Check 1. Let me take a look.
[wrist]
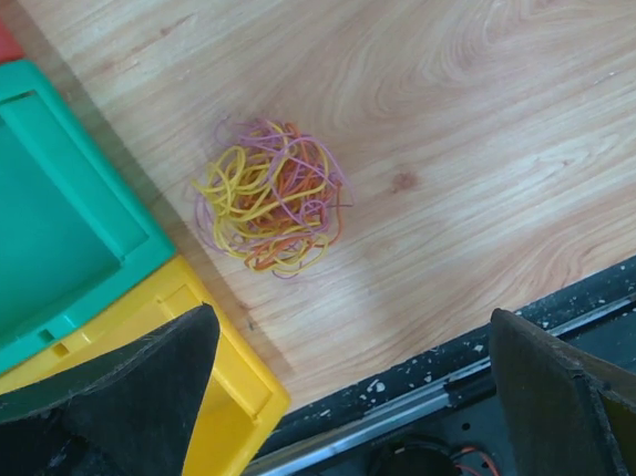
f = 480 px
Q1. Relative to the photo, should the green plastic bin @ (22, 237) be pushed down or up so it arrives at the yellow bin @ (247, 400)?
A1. Down

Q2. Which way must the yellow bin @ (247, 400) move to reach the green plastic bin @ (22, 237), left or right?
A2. Left

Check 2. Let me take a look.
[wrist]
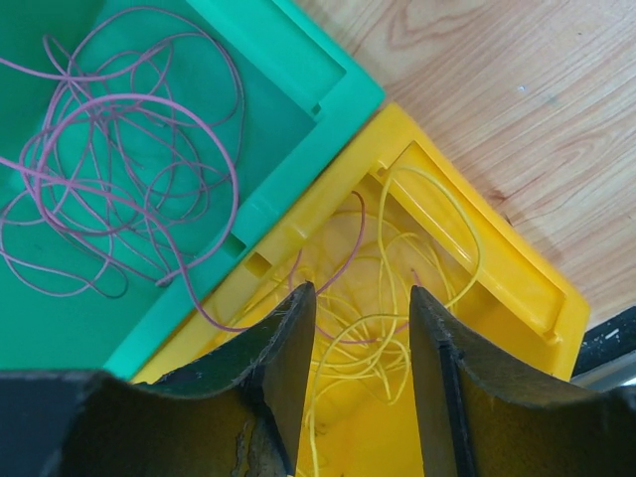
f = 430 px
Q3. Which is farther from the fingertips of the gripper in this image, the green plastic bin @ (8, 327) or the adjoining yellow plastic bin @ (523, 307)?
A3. The green plastic bin

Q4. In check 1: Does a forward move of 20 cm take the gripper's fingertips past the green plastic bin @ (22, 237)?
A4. Yes

